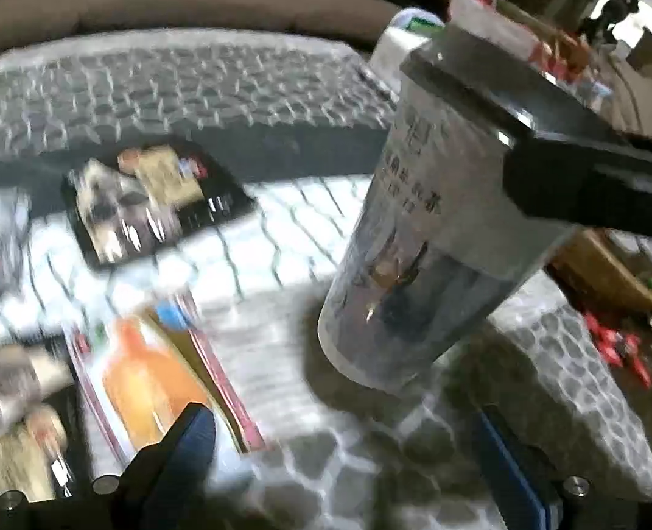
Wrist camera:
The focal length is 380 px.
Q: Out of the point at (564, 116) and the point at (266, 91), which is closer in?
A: point at (564, 116)
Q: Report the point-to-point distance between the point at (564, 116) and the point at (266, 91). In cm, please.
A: 39.5
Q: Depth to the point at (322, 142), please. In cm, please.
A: 36.2
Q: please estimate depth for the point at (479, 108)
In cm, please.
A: 7.3
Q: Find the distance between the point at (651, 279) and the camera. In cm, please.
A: 31.4
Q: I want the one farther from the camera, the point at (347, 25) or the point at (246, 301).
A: point at (347, 25)
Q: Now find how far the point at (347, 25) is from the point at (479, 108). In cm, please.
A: 125.1
